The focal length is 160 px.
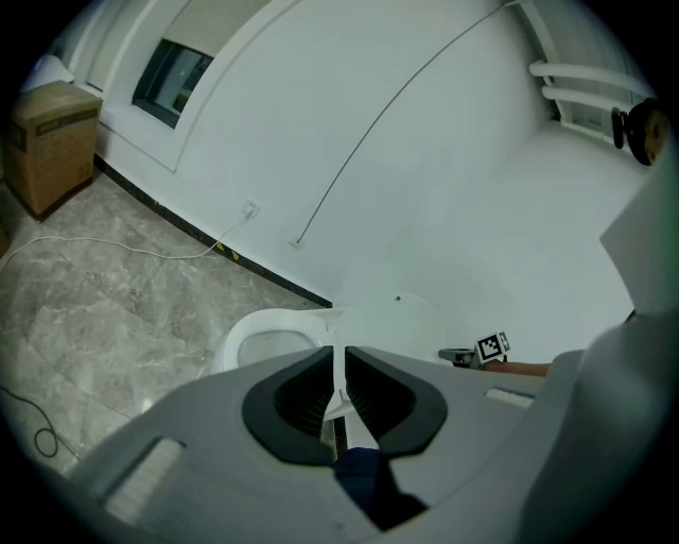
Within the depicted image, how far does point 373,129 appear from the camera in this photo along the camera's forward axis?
2.113ft

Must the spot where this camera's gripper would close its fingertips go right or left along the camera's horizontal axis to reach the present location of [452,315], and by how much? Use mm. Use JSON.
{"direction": "right", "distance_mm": 566}

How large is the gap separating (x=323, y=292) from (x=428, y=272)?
33.65 inches

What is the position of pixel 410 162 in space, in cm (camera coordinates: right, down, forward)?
(39.2, -61.0, 76.1)

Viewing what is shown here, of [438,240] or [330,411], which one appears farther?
[438,240]

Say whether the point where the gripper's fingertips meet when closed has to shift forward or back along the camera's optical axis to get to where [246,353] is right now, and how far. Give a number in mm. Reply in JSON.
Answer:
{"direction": "forward", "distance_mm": 269}

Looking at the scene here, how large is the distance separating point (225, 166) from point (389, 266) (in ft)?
4.056

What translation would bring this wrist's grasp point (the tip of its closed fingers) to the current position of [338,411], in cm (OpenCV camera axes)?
(-1.3, 43.0, 33.2)

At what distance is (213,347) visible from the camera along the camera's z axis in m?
0.628

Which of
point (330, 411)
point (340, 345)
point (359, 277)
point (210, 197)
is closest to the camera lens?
point (330, 411)

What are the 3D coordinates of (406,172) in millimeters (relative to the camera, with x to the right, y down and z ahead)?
(383, -562, 801)

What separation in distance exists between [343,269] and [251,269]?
68.7 cm

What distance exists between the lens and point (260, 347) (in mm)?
417

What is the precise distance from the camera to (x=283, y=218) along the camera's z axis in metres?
0.914

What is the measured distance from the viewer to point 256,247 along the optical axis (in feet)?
3.319

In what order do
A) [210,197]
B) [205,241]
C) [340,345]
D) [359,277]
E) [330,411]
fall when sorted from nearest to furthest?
[330,411], [340,345], [210,197], [205,241], [359,277]

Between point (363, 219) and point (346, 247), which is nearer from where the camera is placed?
point (363, 219)

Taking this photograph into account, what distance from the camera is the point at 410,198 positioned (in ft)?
2.967

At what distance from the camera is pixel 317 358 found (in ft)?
0.286

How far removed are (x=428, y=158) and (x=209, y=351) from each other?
1551 millimetres

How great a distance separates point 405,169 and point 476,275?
702 millimetres

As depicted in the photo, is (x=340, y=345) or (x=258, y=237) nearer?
(x=340, y=345)

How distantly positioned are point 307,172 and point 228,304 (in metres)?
0.875

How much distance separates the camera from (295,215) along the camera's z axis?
0.912m

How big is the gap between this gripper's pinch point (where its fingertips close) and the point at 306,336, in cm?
50.8

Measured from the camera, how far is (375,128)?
64.1cm

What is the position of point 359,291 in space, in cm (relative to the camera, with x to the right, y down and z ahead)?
(15.3, 17.5, 129.2)
